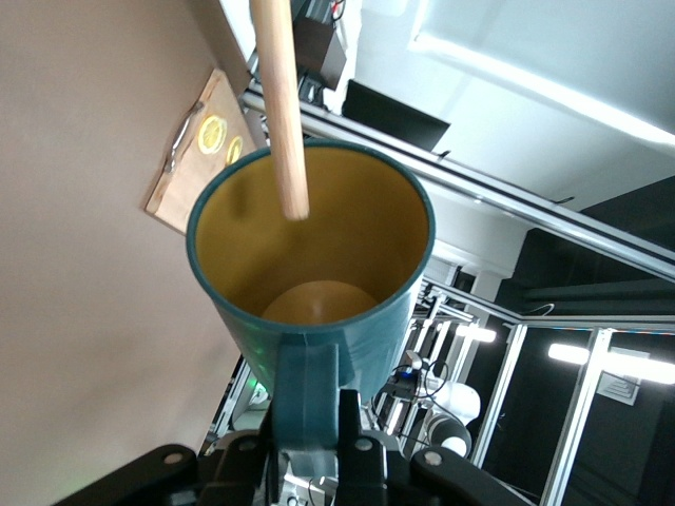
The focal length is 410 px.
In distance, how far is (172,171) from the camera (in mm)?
587

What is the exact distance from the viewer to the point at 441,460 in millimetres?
107

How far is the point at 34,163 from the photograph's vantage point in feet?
1.205

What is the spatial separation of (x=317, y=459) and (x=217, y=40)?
24.66 inches

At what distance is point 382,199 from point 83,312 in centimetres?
51.6

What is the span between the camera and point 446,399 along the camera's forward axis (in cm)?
106.0

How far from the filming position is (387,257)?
0.605 ft

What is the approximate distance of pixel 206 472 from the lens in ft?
0.361

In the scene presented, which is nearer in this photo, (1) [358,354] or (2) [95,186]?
(1) [358,354]

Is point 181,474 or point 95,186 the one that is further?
point 95,186

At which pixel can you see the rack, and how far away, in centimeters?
[369,134], 72.6 centimeters

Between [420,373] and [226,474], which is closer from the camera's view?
[226,474]

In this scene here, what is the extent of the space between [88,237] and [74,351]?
0.172m

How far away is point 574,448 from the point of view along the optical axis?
123.7 cm

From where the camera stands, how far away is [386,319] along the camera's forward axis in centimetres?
12.4

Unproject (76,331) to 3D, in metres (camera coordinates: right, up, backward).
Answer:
(-0.347, -0.097, -0.532)

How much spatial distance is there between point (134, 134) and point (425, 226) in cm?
46.7

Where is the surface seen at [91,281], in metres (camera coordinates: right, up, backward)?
(-0.320, -0.032, -0.521)
